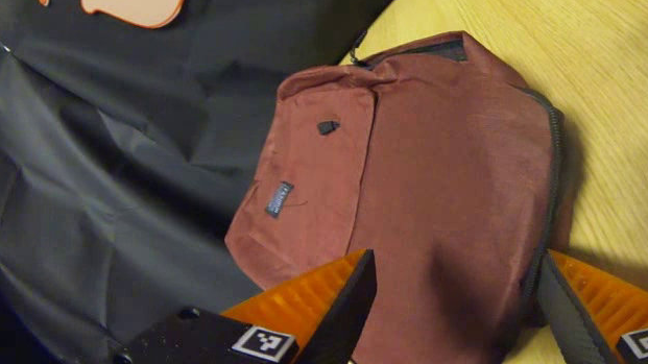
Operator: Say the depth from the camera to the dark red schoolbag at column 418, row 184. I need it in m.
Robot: 0.206 m.
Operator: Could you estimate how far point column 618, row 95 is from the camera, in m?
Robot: 0.137 m.
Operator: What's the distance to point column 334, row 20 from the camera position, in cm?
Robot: 57.3 cm.
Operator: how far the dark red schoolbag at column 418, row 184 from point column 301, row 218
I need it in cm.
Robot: 15.7 cm.
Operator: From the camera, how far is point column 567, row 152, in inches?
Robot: 6.6 in.
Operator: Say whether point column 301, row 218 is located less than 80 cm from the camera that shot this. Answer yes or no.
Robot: Yes.
